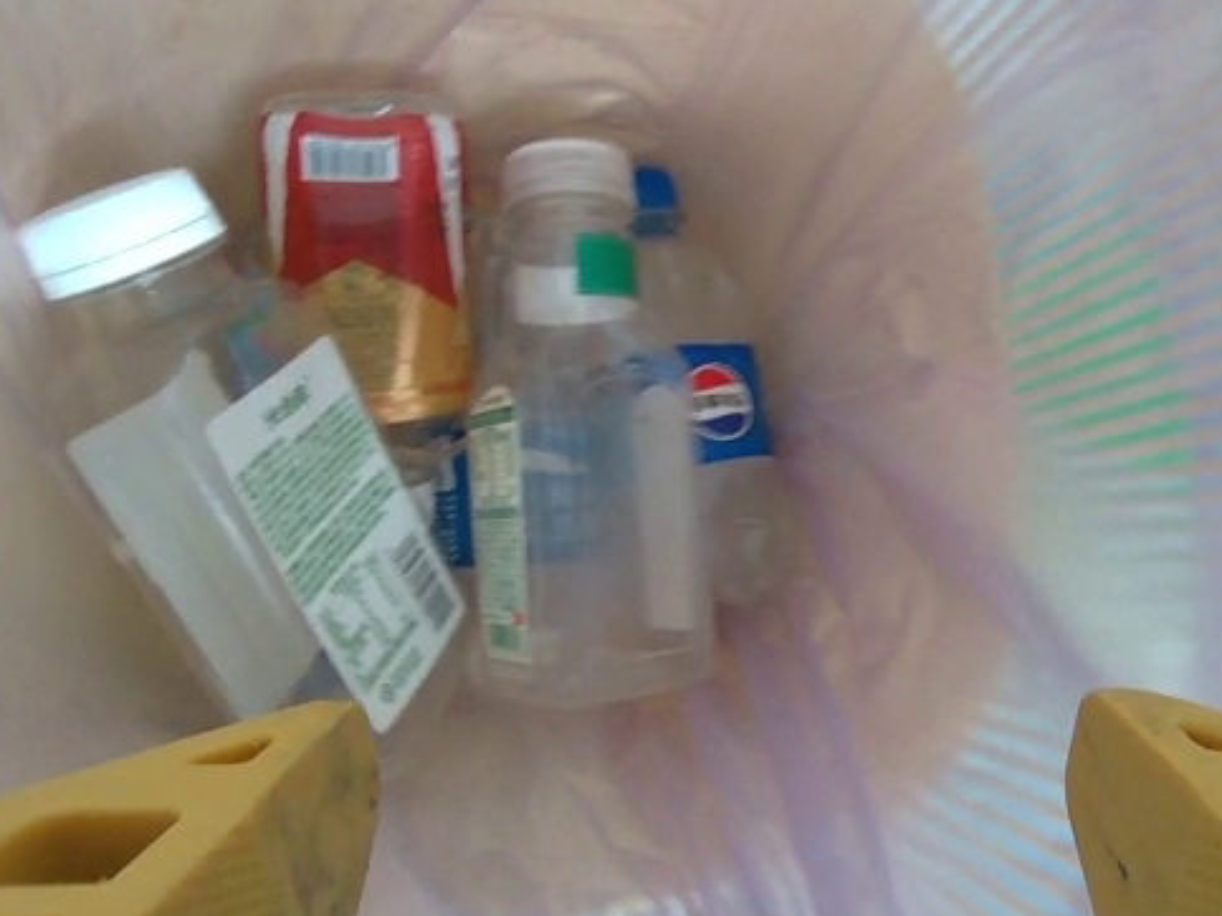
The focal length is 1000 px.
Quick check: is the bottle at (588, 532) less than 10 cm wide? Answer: yes
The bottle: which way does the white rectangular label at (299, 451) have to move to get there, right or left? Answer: right
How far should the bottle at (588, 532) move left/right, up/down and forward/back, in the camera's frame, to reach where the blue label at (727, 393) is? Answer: right by 4.1 cm / up by 3.8 cm / forward by 5.5 cm
